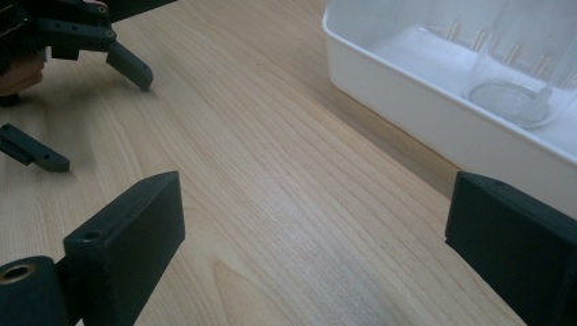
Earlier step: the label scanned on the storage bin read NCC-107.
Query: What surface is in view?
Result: A light wood-grain tabletop
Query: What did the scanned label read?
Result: NCC-107
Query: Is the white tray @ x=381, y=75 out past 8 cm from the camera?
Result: Yes.
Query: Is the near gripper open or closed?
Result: Open
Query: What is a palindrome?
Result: A palindrome is a word or phrase that reads the same forwards and backwards.
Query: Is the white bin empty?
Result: No, there is a clear, see-through object inside it.
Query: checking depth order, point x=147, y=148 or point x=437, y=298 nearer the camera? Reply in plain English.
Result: Looking at point x=147, y=148 and point x=437, y=298, what sits nearer the lens is point x=437, y=298.
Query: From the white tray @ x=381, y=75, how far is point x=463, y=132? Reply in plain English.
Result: In the real scene, the white tray @ x=381, y=75 and point x=463, y=132 are separated by 5.6 cm, point to point.
